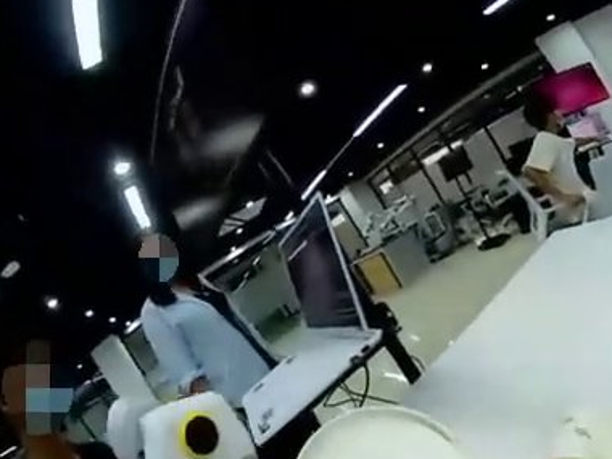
the spot at (281,408) z-depth: 490 millimeters
estimated depth of the spot at (604,126): 1825 millimeters
depth reading for the spot at (310,234): 640 millimeters
farther object (the spot at (553,337) | the spot at (369,171)): the spot at (369,171)
depth at the spot at (361,319): 508 millimeters
